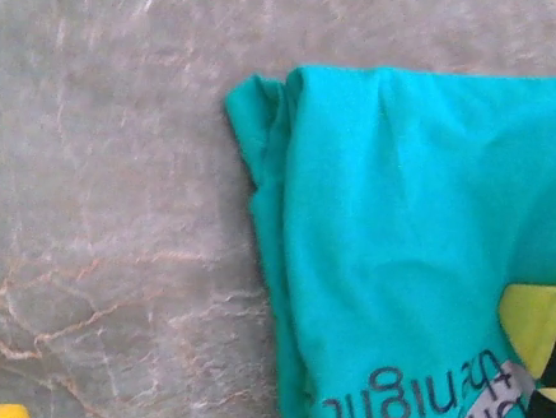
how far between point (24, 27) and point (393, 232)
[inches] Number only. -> 5.5
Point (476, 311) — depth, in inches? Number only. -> 7.7
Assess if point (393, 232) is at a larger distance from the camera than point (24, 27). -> yes
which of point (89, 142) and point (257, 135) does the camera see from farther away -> point (257, 135)
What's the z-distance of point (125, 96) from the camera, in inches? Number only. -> 6.5
